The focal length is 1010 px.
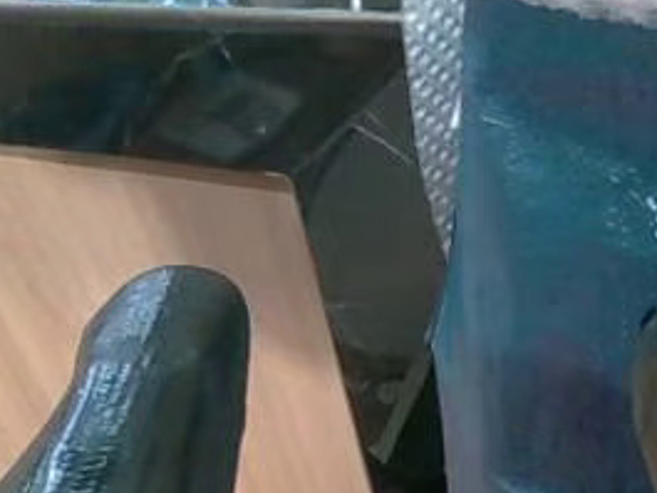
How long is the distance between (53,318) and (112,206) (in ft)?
0.531

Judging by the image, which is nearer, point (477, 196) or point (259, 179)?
point (477, 196)

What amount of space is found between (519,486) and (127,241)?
13.05 inches

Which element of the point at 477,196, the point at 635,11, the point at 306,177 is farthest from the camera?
the point at 306,177

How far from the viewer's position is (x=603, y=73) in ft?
0.932

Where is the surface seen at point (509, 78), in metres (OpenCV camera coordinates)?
(0.057, -0.053, 0.314)

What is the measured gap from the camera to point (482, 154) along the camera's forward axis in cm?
35.0

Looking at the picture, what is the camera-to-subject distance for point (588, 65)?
286 mm

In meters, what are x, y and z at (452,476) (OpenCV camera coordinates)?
(0.064, 0.119, 0.523)

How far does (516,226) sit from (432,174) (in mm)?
81

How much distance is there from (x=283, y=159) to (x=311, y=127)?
0.106 feet

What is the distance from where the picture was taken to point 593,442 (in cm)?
37.9

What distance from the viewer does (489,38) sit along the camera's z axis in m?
0.308

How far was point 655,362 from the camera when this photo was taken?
0.095m

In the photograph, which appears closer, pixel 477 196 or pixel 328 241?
pixel 477 196

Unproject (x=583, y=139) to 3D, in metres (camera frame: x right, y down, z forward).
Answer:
(0.079, -0.033, 0.309)

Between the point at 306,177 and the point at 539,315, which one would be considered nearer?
the point at 539,315

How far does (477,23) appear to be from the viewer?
1.011 feet

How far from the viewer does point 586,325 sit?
1.158ft

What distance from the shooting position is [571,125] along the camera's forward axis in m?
0.308

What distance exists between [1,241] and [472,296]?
17.40 inches

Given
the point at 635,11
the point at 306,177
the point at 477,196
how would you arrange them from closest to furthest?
the point at 635,11, the point at 477,196, the point at 306,177

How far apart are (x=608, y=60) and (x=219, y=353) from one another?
222 millimetres
